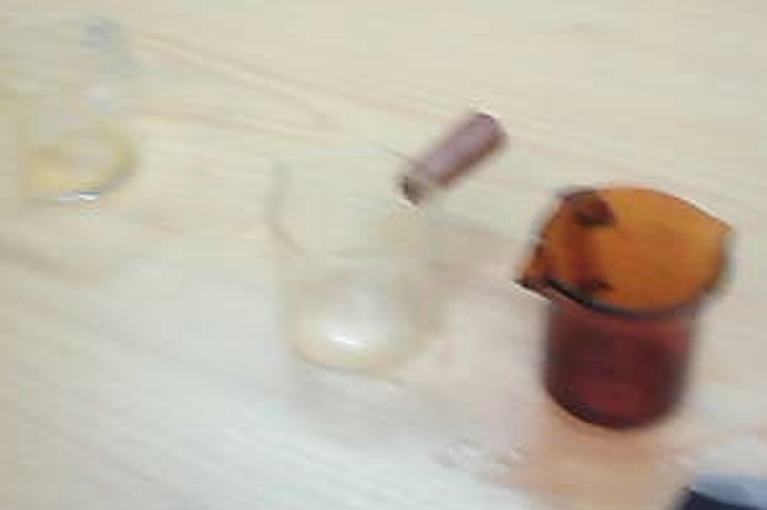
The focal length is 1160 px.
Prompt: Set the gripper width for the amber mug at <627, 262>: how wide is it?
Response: around 2.1 in

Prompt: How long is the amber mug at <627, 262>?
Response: around 3.0 in

